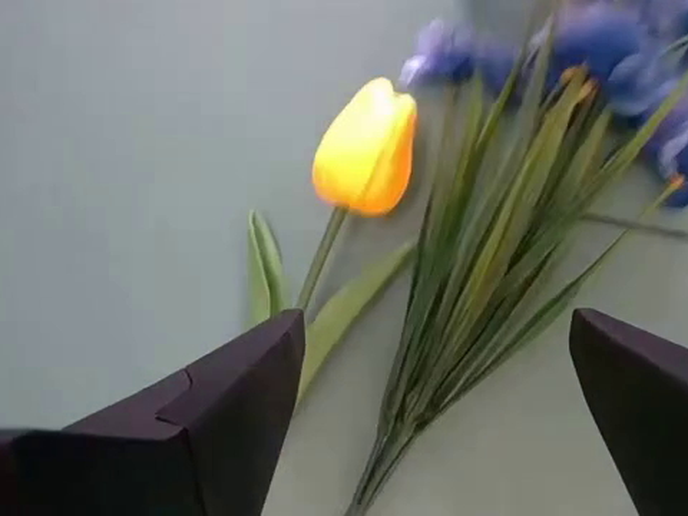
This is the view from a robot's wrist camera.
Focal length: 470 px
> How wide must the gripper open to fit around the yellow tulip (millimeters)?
For the yellow tulip, the width is 30 mm.
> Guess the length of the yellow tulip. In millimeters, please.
Taking its longest dimension, the yellow tulip measures about 46 mm.
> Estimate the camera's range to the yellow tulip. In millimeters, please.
In this image, the depth of the yellow tulip is roughly 154 mm.
